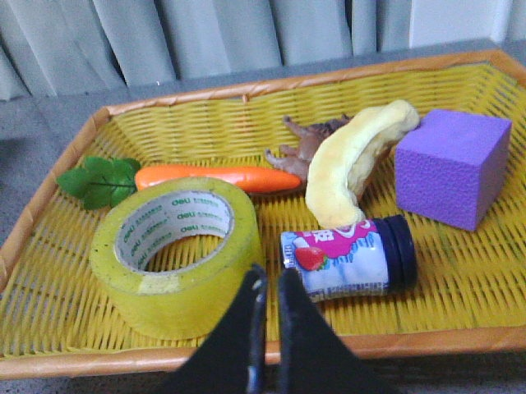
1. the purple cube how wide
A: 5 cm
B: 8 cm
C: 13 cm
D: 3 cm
B
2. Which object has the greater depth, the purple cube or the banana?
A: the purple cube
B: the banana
B
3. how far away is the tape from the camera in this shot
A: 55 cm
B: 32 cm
B
